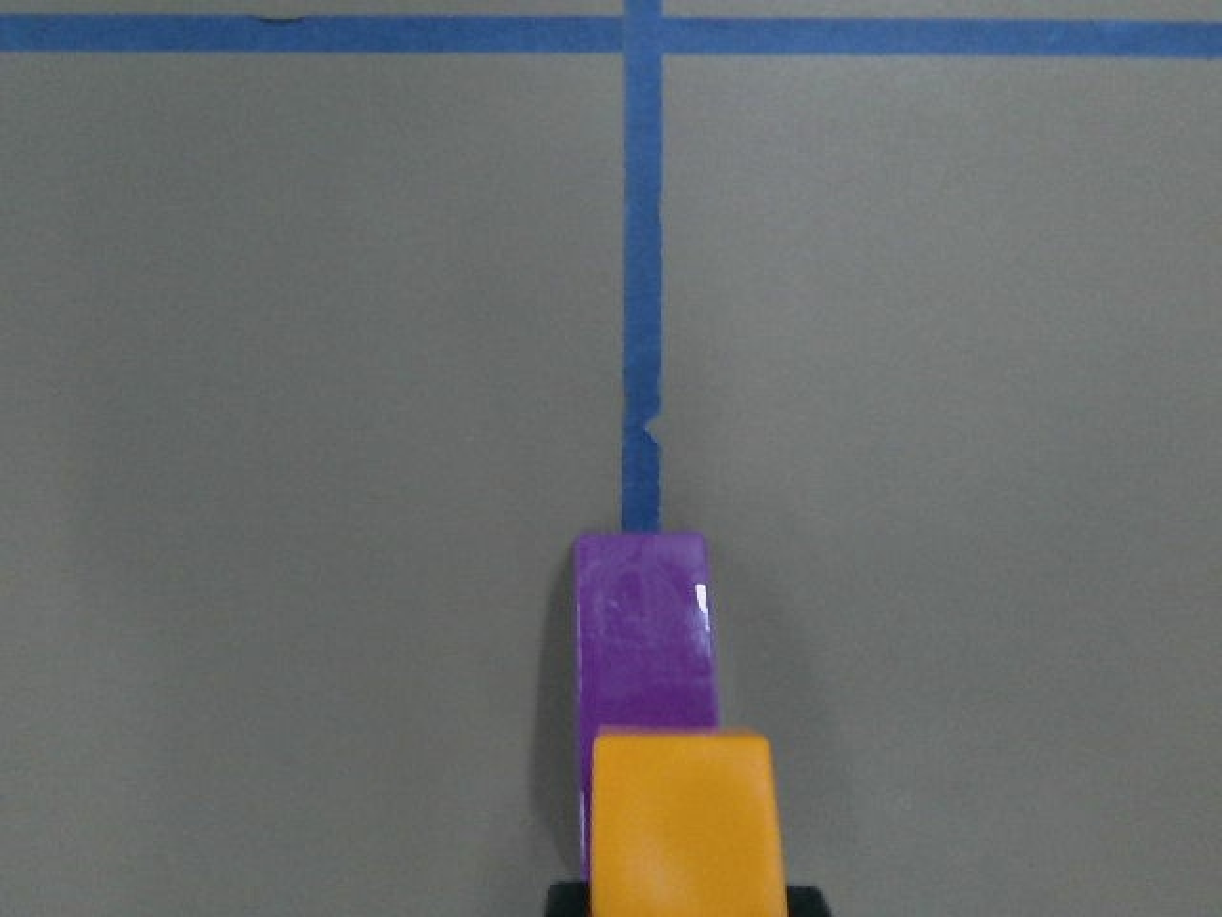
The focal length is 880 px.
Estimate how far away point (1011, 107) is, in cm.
23.2
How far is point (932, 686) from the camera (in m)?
0.225
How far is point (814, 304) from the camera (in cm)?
23.0
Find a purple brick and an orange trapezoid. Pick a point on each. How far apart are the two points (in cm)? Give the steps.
Purple brick: pixel (648, 619), depth: about 20.2 cm
Orange trapezoid: pixel (686, 824), depth: about 14.7 cm
Difference across the image: about 2.4 cm
Depth difference = 20.2 - 14.7 = 5.5 cm
Total distance = sqrt(difference across the image^2 + depth difference^2) = sqrt(2.4^2 + 5.5^2) = 6.0 cm
